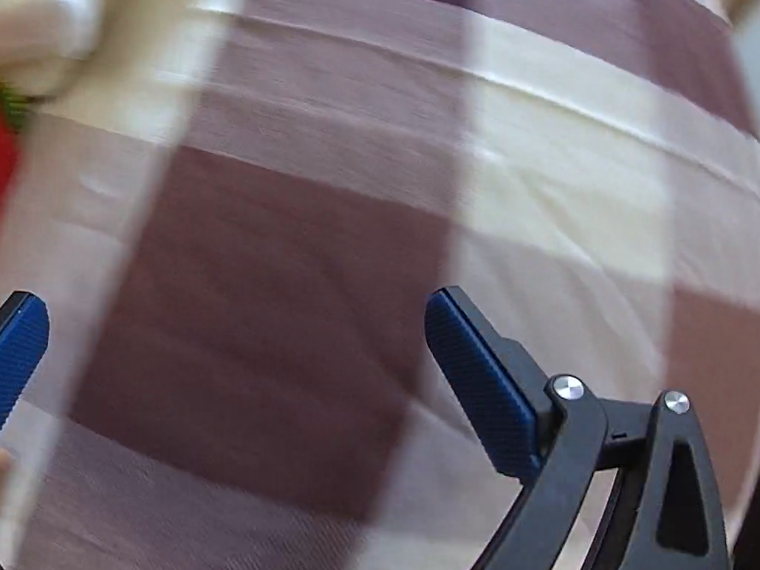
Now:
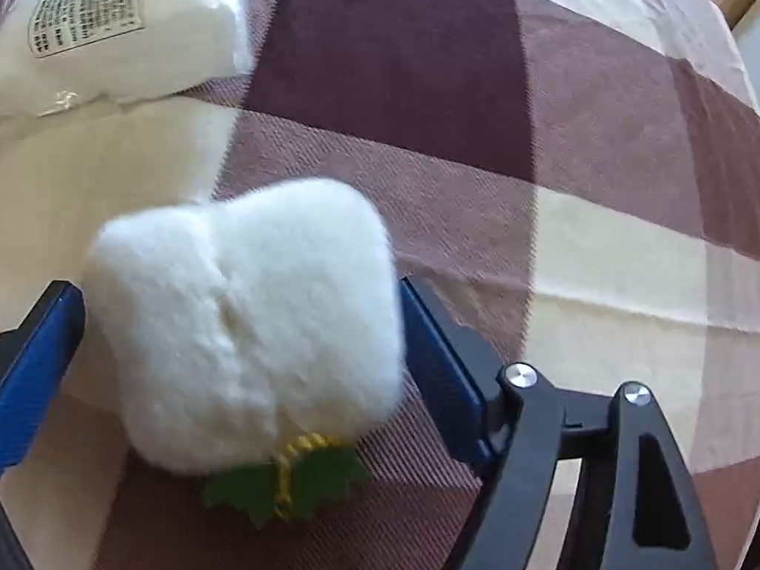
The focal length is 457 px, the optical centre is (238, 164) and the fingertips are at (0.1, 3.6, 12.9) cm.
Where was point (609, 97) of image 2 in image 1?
out of view
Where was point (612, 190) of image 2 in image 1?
[555, 30]
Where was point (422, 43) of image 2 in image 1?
out of view
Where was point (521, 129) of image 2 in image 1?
out of view
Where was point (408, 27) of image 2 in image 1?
out of view
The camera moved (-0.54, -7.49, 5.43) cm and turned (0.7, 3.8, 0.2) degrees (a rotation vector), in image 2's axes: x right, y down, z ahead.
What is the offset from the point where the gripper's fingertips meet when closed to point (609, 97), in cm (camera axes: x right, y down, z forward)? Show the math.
In image 1: out of view, so can't triangulate
Estimated depth ≈ 15.4 cm
Right of the camera ≈ 16.8 cm
Down from the camera ≈ -3.0 cm
Offset = (right, down, depth) - fingertips = (16.8, -3.0, 15.4) - (0.1, 3.6, 12.9) = (16.7, -6.6, 2.5) cm
Between the fingers? no
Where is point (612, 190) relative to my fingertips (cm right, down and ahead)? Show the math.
In image 1: (555, 30)
Lens distortion: too large to triangulate
Estimated depth ≈ 13.6 cm
Right of the camera ≈ 14.9 cm
Down from the camera ≈ 1.0 cm
Offset = (right, down, depth) - fingertips = (14.9, 1.0, 13.6) - (0.1, 3.6, 12.9) = (14.8, -2.6, 0.7) cm
Between the fingers? no
